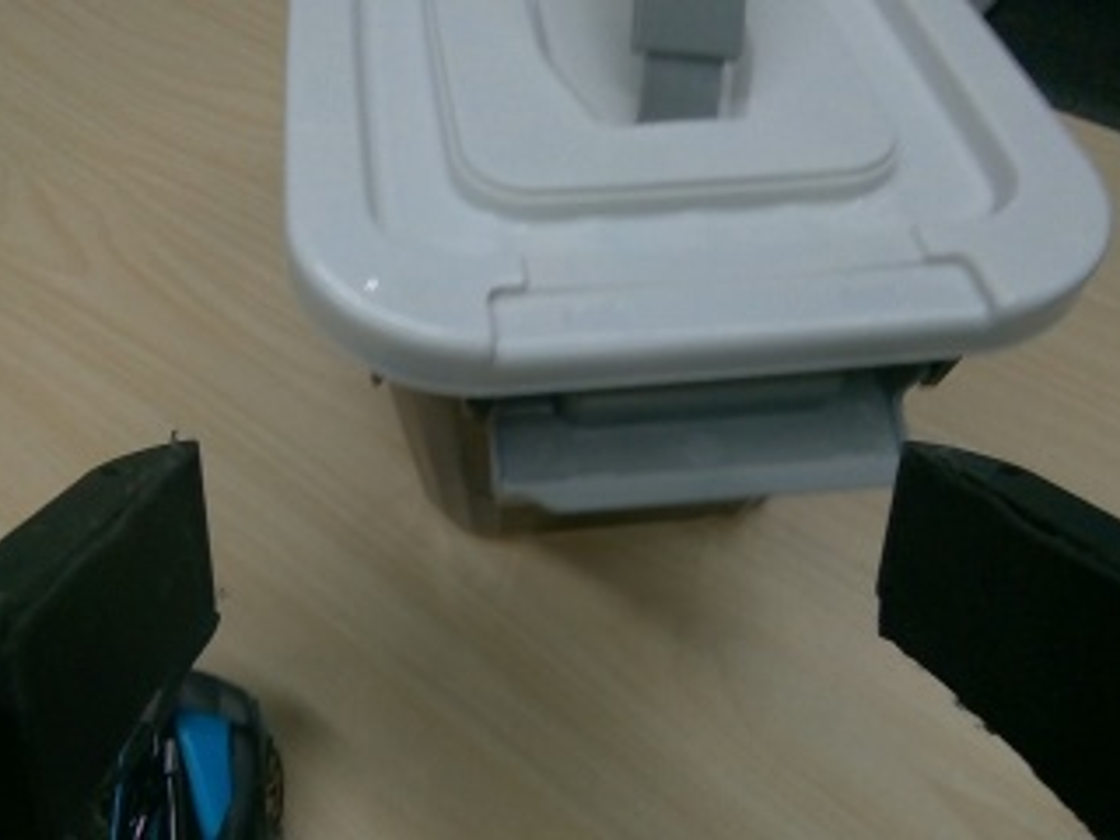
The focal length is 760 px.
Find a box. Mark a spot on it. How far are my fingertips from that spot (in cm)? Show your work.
Where the fingertips would meet: pixel (538, 463), depth ≈ 11.2 cm
Box: pixel (680, 225), depth ≈ 15.6 cm
Ahead = object depth - fingertip depth = 15.6 - 11.2 = 4.4 cm
Right of the fingertips ≈ 3.3 cm
Down from the fingertips ≈ -4.6 cm
Distance = √(ahead² + right² + down²) = √(4.4² + 3.3² + (-4.6)²) = 7.2 cm
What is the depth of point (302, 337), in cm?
30.4
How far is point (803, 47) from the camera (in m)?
0.182
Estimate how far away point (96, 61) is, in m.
0.405
